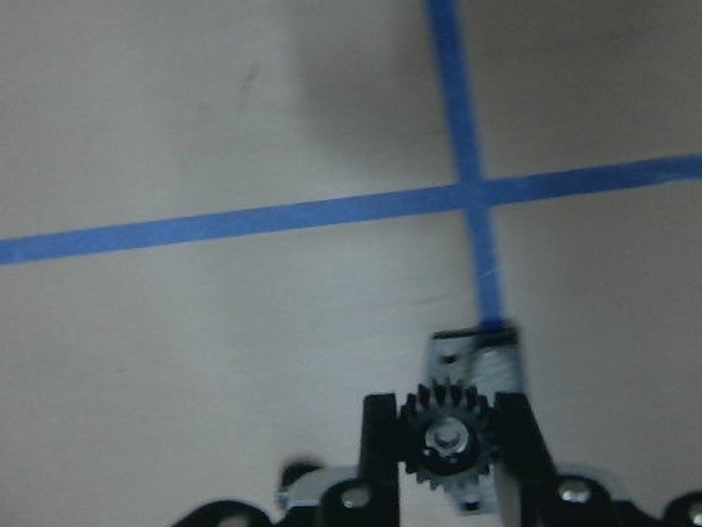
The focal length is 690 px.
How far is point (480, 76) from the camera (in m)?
0.235
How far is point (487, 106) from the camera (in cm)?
23.9
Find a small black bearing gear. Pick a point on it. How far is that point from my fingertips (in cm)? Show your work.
Where the fingertips would meet: pixel (444, 436), depth ~ 16.0 cm
Small black bearing gear: pixel (448, 410), depth ~ 14.8 cm
Ahead = object depth - fingertip depth = 14.8 - 16.0 = -1.2 cm
Right of the fingertips ~ 0.0 cm
Down from the fingertips ~ -1.0 cm
Total distance = sqrt(ahead**2 + right**2 + down**2) = sqrt((-1.2)**2 + 0.0**2 + (-1.0)**2) = 1.6 cm
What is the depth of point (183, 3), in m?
0.227
